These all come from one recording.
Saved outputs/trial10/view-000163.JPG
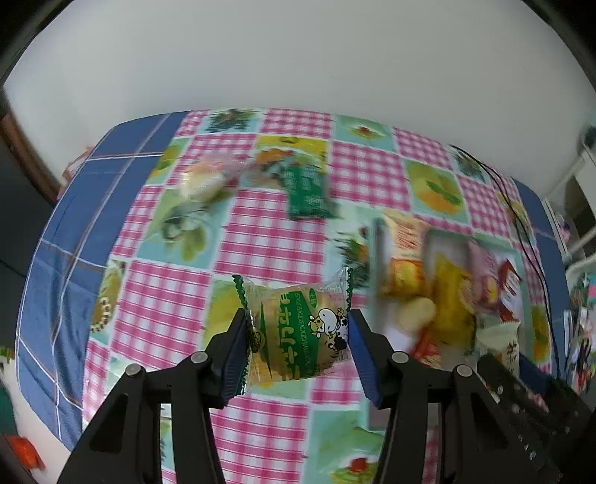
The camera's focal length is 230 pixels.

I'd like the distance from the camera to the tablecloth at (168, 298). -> about 0.230 m
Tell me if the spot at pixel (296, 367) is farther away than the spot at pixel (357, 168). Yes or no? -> no
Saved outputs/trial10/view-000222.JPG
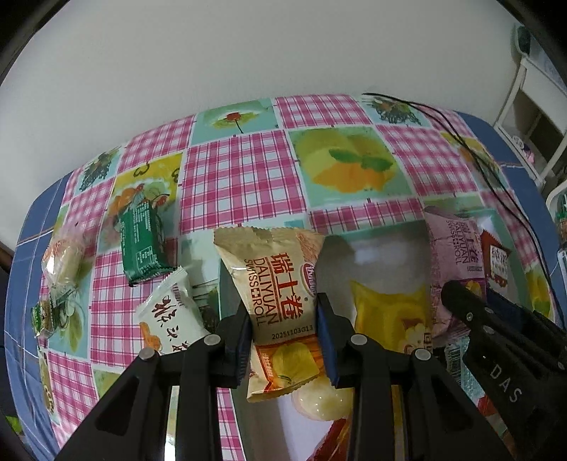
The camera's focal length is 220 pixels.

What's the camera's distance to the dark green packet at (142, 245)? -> about 0.159 m
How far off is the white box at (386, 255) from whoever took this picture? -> about 0.166 m
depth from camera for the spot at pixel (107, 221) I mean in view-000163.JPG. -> about 0.270 m
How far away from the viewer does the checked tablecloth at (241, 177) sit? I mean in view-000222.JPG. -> about 0.210 m
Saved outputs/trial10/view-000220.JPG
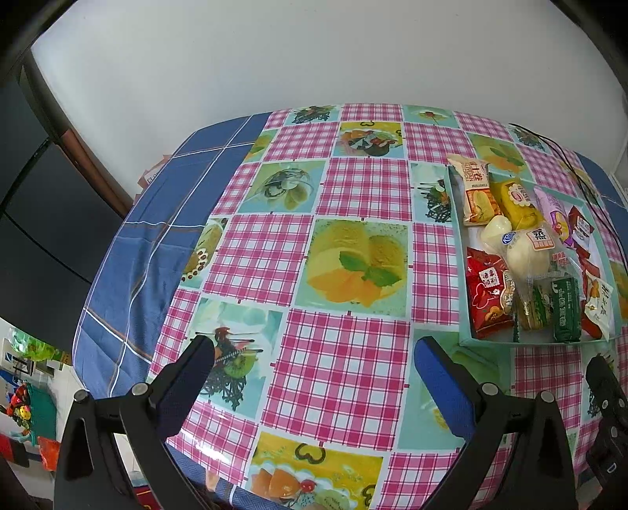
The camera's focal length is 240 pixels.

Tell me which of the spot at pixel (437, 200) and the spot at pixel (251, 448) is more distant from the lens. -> the spot at pixel (437, 200)
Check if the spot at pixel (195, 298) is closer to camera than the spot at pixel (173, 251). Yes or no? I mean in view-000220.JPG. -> yes
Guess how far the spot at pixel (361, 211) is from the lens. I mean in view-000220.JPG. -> about 0.292 m
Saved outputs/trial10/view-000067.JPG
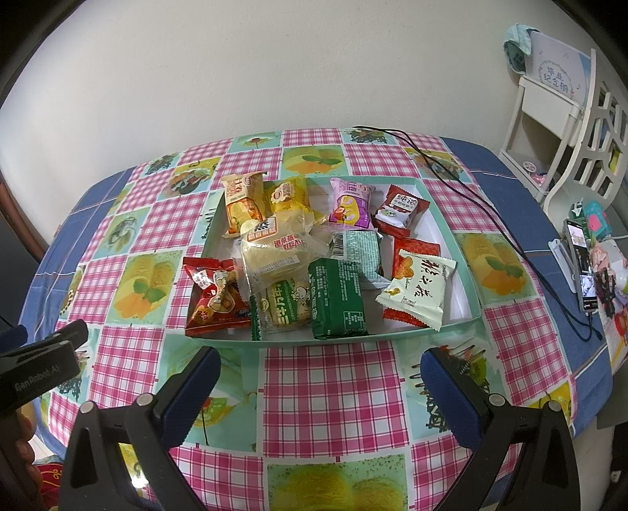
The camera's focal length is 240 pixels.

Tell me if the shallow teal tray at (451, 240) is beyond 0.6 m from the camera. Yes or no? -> no
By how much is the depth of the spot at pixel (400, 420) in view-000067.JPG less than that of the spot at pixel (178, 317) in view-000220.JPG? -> 0.098 m
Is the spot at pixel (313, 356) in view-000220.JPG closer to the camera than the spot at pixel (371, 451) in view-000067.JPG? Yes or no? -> no
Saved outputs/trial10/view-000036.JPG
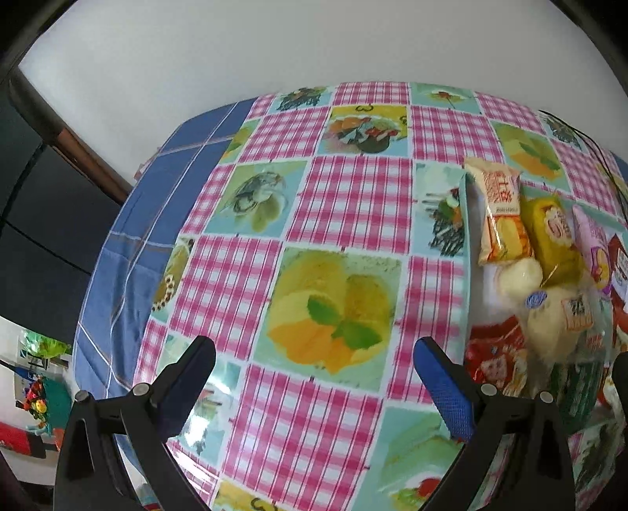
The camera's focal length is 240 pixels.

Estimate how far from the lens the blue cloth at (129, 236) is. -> about 0.349 m
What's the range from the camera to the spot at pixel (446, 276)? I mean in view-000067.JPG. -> about 0.227 m
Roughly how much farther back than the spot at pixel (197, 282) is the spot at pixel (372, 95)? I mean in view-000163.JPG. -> about 0.098 m
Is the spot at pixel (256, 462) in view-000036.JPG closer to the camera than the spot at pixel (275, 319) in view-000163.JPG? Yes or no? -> no
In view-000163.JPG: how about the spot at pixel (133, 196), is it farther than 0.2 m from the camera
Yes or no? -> yes
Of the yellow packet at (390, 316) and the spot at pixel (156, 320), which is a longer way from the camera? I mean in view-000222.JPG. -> the spot at pixel (156, 320)
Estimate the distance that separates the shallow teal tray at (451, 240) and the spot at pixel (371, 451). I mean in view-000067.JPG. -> about 0.242 m
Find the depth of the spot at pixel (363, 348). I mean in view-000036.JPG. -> about 0.184 m
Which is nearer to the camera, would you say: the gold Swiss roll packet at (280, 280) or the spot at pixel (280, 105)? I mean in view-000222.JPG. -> the gold Swiss roll packet at (280, 280)
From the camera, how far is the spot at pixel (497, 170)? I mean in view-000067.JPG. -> about 0.420 m
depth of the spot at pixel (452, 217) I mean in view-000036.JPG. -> about 0.205 m
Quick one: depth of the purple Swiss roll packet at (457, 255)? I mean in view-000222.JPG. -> about 0.115 m
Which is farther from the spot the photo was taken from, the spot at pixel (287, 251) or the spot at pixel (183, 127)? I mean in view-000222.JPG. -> the spot at pixel (183, 127)
